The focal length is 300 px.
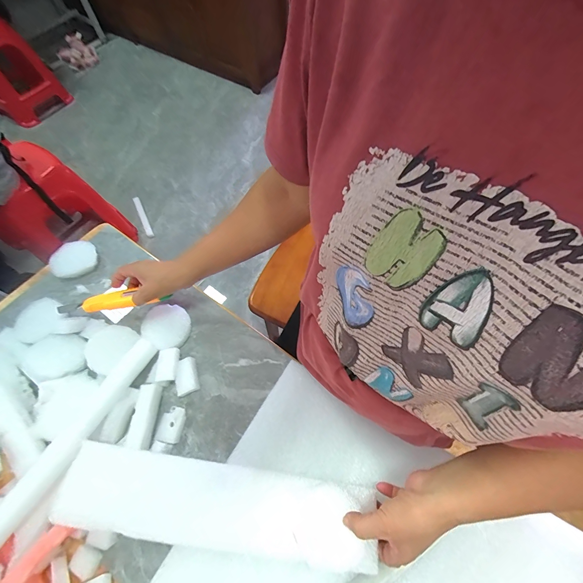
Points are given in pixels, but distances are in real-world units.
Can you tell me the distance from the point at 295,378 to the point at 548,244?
0.37 m

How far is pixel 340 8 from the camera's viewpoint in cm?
16.2

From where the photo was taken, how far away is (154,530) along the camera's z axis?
0.34 metres

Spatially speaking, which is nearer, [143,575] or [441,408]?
[441,408]

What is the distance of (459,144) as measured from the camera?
14.3 centimetres

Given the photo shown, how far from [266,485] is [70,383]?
1.091 feet

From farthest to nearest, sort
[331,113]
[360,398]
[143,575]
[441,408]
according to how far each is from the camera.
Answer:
[143,575] → [360,398] → [441,408] → [331,113]

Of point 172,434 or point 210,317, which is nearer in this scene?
point 172,434

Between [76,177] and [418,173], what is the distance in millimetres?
1777

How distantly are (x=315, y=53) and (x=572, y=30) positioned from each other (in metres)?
0.13

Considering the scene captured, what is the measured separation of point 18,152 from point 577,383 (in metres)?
1.95

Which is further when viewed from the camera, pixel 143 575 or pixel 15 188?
pixel 15 188

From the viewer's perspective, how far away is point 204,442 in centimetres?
43.8

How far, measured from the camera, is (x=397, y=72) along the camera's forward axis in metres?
0.15

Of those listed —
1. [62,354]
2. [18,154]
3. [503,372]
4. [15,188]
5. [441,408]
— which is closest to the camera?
[503,372]

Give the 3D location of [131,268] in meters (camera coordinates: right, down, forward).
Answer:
(-0.246, -0.035, 0.459)

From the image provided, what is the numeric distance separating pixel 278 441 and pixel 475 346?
0.33 meters

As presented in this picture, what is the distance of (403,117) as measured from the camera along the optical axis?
155mm

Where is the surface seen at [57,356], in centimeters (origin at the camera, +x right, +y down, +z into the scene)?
(-37.3, 10.5, 47.6)

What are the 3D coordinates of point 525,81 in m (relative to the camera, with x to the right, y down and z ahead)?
(0.096, -0.087, 0.123)

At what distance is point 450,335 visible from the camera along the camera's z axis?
0.592 ft

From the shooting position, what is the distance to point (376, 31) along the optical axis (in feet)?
0.50

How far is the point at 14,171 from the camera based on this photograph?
4.034ft
